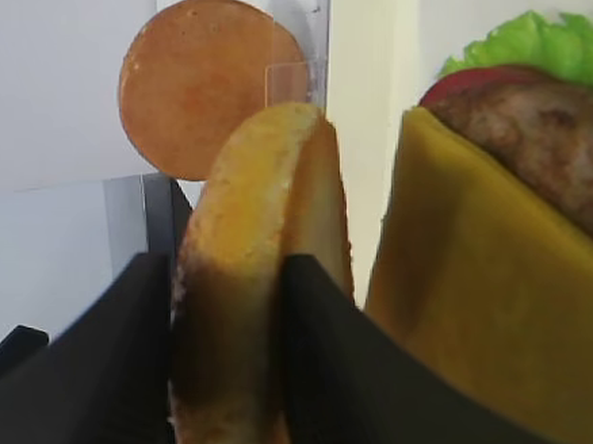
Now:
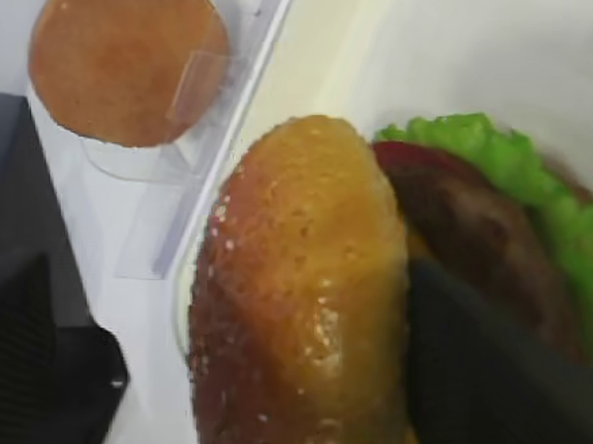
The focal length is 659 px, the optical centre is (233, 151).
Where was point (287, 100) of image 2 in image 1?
[362, 79]
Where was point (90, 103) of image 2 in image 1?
[189, 147]
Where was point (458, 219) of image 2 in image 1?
[521, 125]
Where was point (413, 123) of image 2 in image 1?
[470, 49]
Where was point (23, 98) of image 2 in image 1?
hidden
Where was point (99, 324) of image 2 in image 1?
hidden
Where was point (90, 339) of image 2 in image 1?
hidden
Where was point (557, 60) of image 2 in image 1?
out of view
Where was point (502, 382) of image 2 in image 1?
on the gripper
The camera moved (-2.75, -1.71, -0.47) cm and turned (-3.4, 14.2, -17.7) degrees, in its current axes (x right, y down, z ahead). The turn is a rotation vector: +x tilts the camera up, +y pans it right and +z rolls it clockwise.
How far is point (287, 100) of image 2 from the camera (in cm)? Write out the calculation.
Match in image 1: (362, 79)
Lens distortion: small
Without the rotation = (362, 79) rotated by (3.4, -14.2, 17.7) degrees = (221, 59)
Parallax in x = 221 - 287 = -66 px
Pixels from centre = 221 - 233 = -12 px
Depth = (focal length * move right - pixels from centre * move ahead) / parallax = (659 * (-2.75) - (-12) * (-0.47)) / (-66) = (-1812.25 - 5.64) / (-66) = -1817.89 / (-66) = 27.5 cm
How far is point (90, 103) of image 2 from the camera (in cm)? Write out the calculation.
Match in image 1: (189, 147)
Lens distortion: small
Without the rotation = (189, 147) rotated by (3.4, -14.2, 17.7) degrees = (31, 67)
Parallax in x = 31 - 90 = -59 px
Pixels from centre = 31 - 233 = -202 px
Depth = (focal length * move right - pixels from centre * move ahead) / parallax = (659 * (-2.75) - (-202) * (-0.47)) / (-59) = (-1812.25 - 94.94) / (-59) = -1907.19 / (-59) = 32.3 cm
